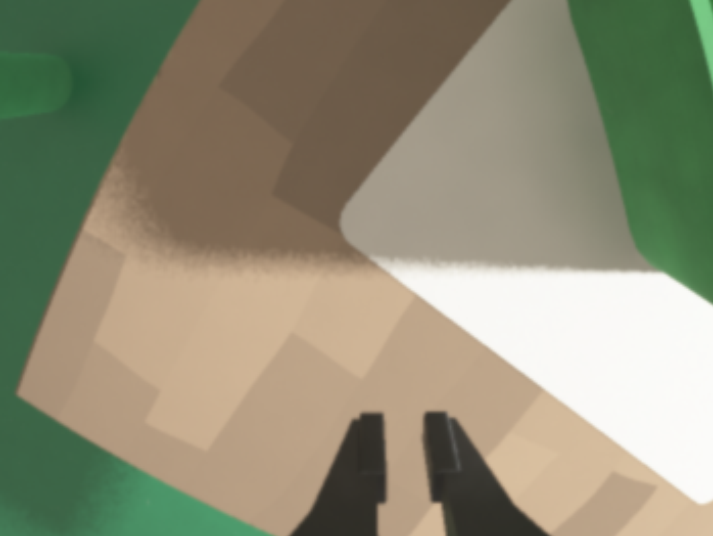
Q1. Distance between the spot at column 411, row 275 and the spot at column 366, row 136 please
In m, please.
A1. About 0.054 m.

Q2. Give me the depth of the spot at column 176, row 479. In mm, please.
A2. About 241 mm.

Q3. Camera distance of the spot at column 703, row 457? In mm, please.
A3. About 251 mm.

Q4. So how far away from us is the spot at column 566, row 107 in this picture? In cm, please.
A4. About 19.5 cm.

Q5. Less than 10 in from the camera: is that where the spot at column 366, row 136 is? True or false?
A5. True.

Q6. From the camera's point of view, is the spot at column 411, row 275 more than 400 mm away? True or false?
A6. False.

